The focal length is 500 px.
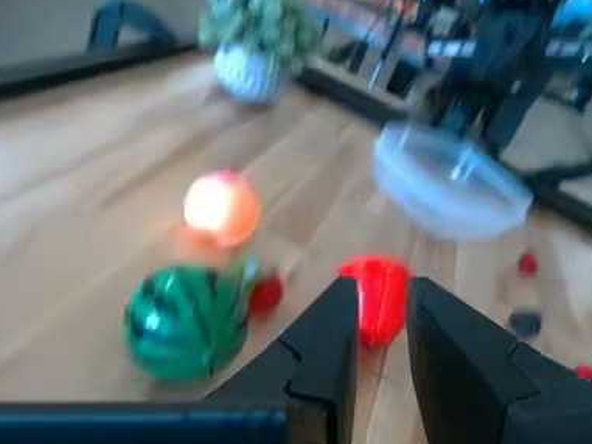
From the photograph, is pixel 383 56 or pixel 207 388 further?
pixel 383 56

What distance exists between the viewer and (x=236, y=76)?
0.584 m

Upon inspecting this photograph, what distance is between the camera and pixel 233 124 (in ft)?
1.814

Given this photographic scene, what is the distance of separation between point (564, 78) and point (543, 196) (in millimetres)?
235

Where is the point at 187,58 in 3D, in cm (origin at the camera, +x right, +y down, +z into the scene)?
(-13.9, -21.2, 66.4)

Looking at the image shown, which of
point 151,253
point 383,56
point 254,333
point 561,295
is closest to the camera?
point 254,333

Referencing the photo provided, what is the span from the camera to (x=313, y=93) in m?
0.735

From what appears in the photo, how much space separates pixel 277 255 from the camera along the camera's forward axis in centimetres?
39.0

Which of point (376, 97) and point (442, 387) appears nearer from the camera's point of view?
point (442, 387)

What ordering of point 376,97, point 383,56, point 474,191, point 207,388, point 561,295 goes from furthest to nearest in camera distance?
point 383,56
point 376,97
point 474,191
point 561,295
point 207,388

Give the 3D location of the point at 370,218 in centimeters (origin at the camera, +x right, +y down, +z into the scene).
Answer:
(7.3, -0.4, 48.7)

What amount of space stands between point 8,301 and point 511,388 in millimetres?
280

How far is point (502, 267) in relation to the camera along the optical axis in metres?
0.502

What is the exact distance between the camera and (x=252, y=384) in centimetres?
6.3

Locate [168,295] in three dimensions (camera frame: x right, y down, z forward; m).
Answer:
(-0.059, 0.034, 0.243)

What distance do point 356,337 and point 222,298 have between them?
17.4cm

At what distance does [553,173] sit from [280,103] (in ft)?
1.289

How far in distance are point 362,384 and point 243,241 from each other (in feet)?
0.461

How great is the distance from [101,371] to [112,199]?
151 millimetres

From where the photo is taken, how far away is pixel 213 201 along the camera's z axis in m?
0.357

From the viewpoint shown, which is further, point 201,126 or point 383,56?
point 383,56

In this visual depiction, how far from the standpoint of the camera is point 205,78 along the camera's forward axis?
0.633 m

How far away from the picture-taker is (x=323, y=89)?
74.8 centimetres
